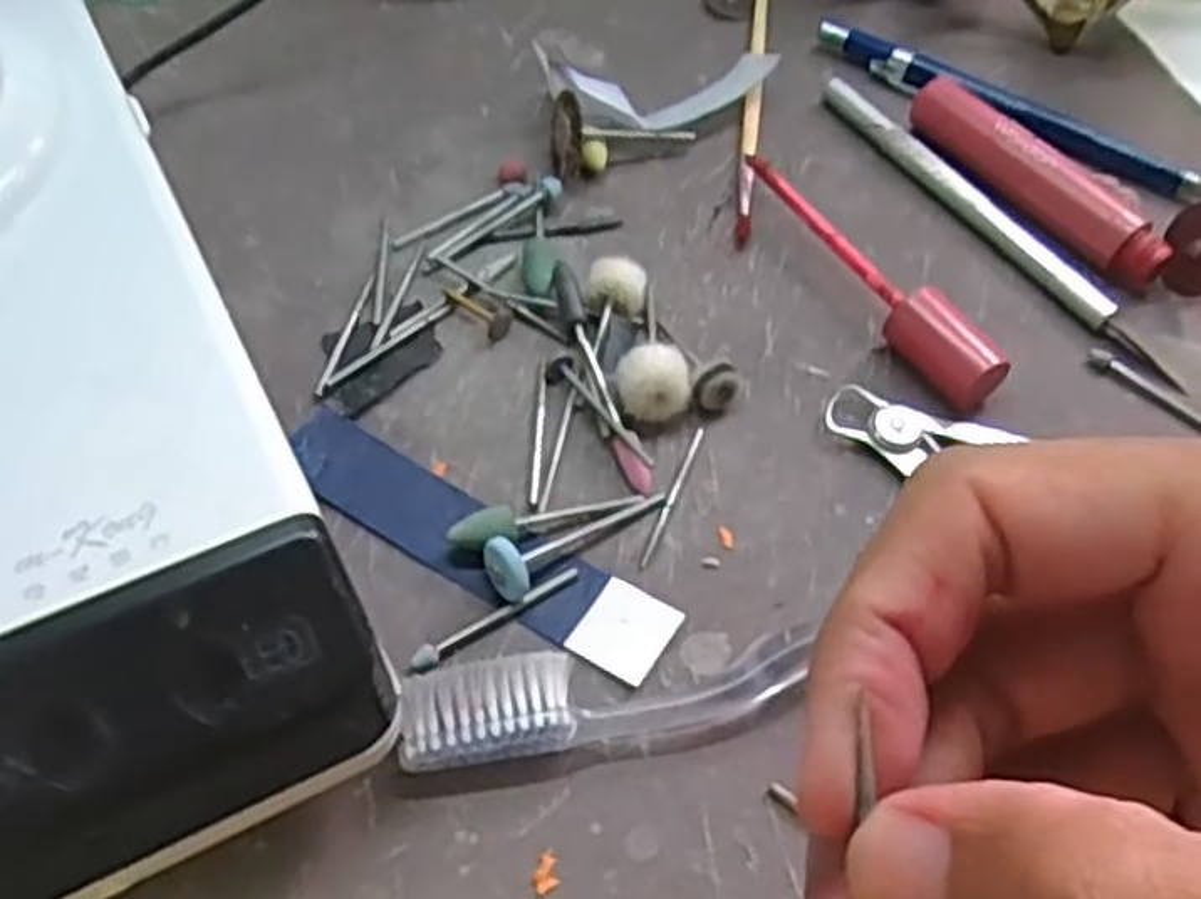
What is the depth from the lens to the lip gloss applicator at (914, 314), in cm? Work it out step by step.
Edges: (748, 158), (991, 394)
Physical size across the view ≈ 9.2 cm
Size in the image = sqrt((991 - 748)^2 + (394 - 158)^2) = 339 px
Focal length ≈ 1110 px
Distance = focal length * physical size / size in the image = 1110 * 9.2 / 339 = 30.1 cm
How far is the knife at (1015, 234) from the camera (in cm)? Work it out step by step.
Edges: (826, 82), (1190, 390)
Physical size across the view ≈ 13.8 cm
Size in the image = sqrt((1190 - 826)^2 + (390 - 82)^2) = 477 px
Distance = focal length * physical size / size in the image = 1110 * 13.8 / 477 = 32.1 cm
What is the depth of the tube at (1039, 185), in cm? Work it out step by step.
Edges: (919, 90), (1160, 274)
Physical size across the view ≈ 8.8 cm
Size in the image = sqrt((1160 - 919)^2 + (274 - 90)^2) = 303 px
Distance = focal length * physical size / size in the image = 1110 * 8.8 / 303 = 32.2 cm
